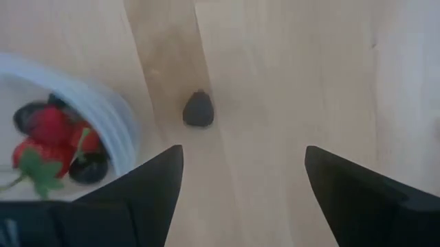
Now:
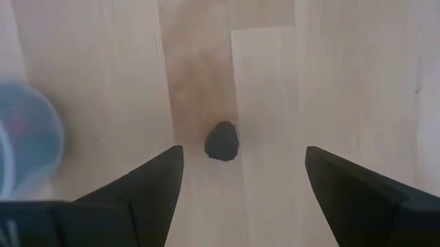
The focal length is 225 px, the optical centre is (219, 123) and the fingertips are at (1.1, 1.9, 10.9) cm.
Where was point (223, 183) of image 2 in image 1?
[204, 148]
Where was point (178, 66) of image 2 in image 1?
[148, 44]
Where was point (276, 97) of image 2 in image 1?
[244, 64]
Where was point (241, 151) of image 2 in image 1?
[217, 117]
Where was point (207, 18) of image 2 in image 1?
out of view
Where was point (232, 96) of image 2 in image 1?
[203, 67]
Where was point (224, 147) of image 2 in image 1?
[201, 115]
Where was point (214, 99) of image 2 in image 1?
[187, 71]
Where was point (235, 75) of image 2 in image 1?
[203, 47]
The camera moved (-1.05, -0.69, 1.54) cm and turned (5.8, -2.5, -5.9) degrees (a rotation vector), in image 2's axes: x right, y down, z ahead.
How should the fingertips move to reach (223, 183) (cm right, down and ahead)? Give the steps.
Same point in image 1: (204, 148)
Lens distortion: small
With the camera's turn undone = (204, 148) rotated by (-5.8, 2.5, 5.9) degrees = (210, 170)
Parallax in x = 210 − 223 = -13 px
Pixels from centre = 210 − 219 = -9 px
Depth = (focal length × move right − pixels from centre × move ahead) ÷ parallax = (225 × (-1.05) − (-9) × 1.54) ÷ (-13) = (-236.25 − (-13.86)) ÷ (-13) = -222.39 ÷ (-13) = 17.1 cm
Right of the camera = (x − centre x) × depth ÷ focal length = (223 − 219) × 17.1 ÷ 225 = 0.3 cm
Down from the camera = (y − centre y) × depth ÷ focal length = (183 − 123) × 17.1 ÷ 225 = 4.6 cm
From the fingertips = (right, down, depth) − fingertips = (0.3, 4.6, 17.1) − (1.1, 1.9, 10.9) = (-0.8, 2.7, 6.2) cm
Would closing now pinch that exact spot? no
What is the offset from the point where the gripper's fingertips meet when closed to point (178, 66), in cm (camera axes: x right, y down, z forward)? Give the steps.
Same point in image 1: (148, 44)
Lens distortion: small
With the camera's turn undone = (148, 44) rotated by (-5.8, 2.5, 5.9) degrees = (168, 64)
Parallax in x = 168 − 178 = -10 px
Pixels from centre = 168 − 219 = -51 px
Depth = (focal length × move right − pixels from centre × move ahead) ÷ parallax = (225 × (-1.05) − (-51) × 1.54) ÷ (-10) = (-236.25 − (-78.54)) ÷ (-10) = -157.71 ÷ (-10) = 15.8 cm
Right of the camera = (x − centre x) × depth ÷ focal length = (178 − 219) × 15.8 ÷ 225 = -2.9 cm
Down from the camera = (y − centre y) × depth ÷ focal length = (66 − 123) × 15.8 ÷ 225 = -4.0 cm
From the fingertips = (right, down, depth) − fingertips = (-2.9, -4.0, 15.8) − (1.1, 1.9, 10.9) = (-4.0, -5.9, 4.9) cm
Would closing now pinch that exact spot? no
